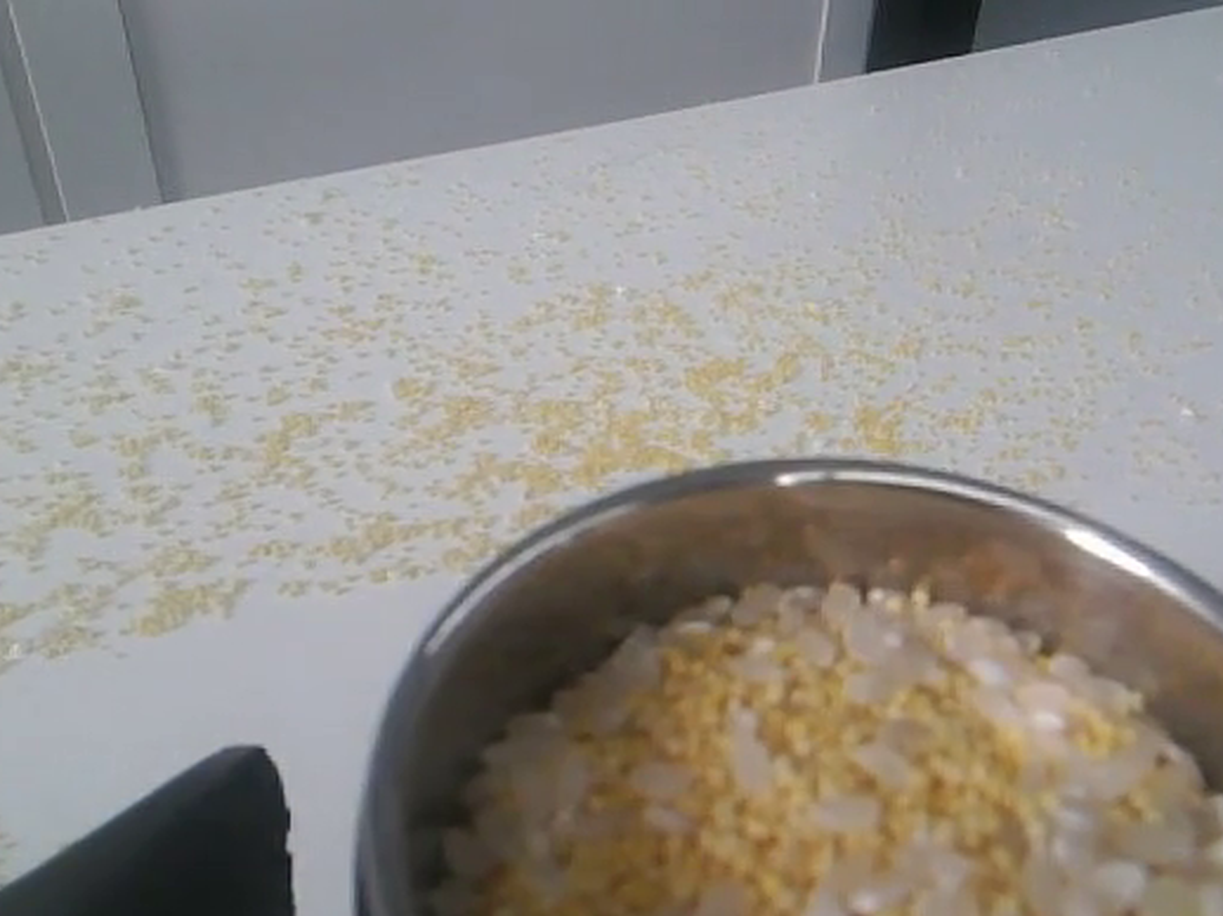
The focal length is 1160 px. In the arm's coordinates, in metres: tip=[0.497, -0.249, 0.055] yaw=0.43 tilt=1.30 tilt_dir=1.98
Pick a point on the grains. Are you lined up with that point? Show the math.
Grains: pixel (862, 874)
Where the gripper would land if lowered vertically: (733, 824)
Gap right in the picture ≈ 0.005 m
Gap up in the picture ≈ -0.030 m
Picture right, in the arm's axes = (cos(yaw), sin(yaw)) = (cos(0.43), sin(0.43)) = (0.909, 0.417)
Picture up, in the arm's axes = (-sin(yaw), cos(yaw)) = (-0.417, 0.909)
Move = gap right × picture right + gap up × picture up = 0.005 × (0.909, 0.417) + (-0.030) × (-0.417, 0.909) = (0.017, -0.025) m
New position = tip + move = (0.497, -0.249) + (0.017, -0.025) = (0.514, -0.274) m
Distance to move = √(0.017² + (-0.025)²) = 0.030 m
Lined up (within 0.02 m)? 0.030 ≥ 0.02, so no
